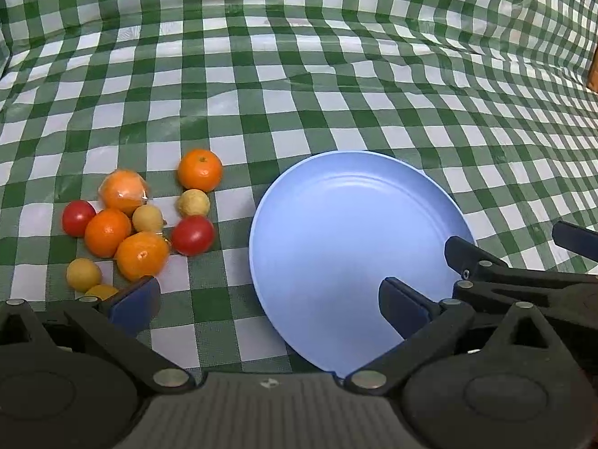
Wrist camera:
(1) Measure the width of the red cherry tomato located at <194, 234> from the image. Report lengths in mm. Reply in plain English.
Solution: The real width of the red cherry tomato located at <194, 234> is roughly 27mm.
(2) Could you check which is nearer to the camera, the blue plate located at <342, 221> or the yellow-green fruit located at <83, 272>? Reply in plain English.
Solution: Weighing the blue plate located at <342, 221> against the yellow-green fruit located at <83, 272> for camera distance, the nearer is the yellow-green fruit.
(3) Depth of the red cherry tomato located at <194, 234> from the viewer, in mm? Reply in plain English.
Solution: The z-distance from the camera to the red cherry tomato located at <194, 234> is 219mm.
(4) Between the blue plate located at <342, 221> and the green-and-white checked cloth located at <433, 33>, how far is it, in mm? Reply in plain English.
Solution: Measured in 3D, the distance from the green-and-white checked cloth located at <433, 33> to the blue plate located at <342, 221> is 400mm.
